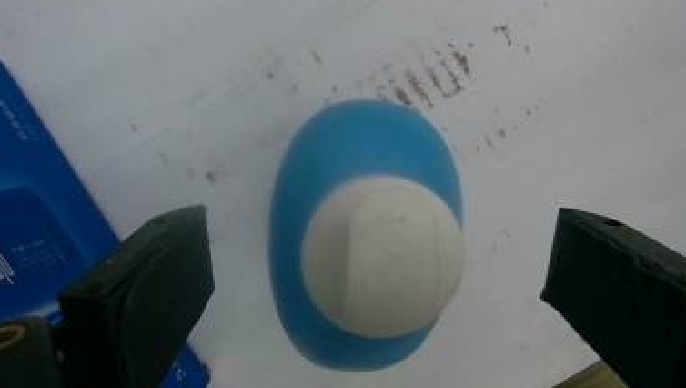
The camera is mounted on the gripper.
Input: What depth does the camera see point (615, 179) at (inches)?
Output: roughly 10.8 inches
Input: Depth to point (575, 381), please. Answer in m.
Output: roughly 0.415 metres
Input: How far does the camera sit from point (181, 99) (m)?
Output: roughly 0.252 metres
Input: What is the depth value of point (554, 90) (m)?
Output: roughly 0.266 metres
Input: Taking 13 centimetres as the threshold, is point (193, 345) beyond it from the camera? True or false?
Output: true
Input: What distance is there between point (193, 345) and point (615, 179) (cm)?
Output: roughly 31.5 centimetres
